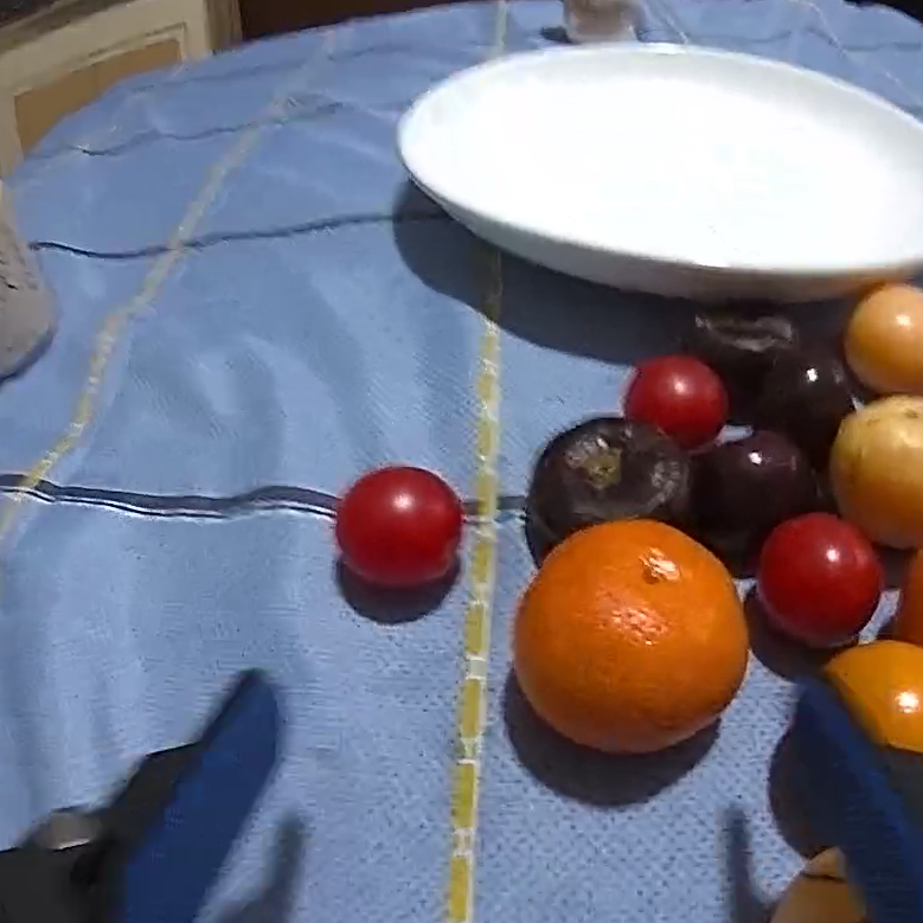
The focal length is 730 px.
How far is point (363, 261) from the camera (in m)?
0.282
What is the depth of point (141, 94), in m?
0.516
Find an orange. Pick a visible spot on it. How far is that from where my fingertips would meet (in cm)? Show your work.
Where the fingertips would meet: pixel (531, 680), depth ≈ 13.1 cm
Orange: pixel (630, 634), depth ≈ 12.6 cm
Ahead = object depth - fingertip depth = 12.6 - 13.1 = -0.5 cm
Right of the fingertips ≈ 1.7 cm
Down from the fingertips ≈ -0.9 cm
Straight-line distance = √(ahead² + right² + down²) = √((-0.5)² + 1.7² + (-0.9)²) = 2.0 cm
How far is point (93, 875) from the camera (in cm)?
6.1
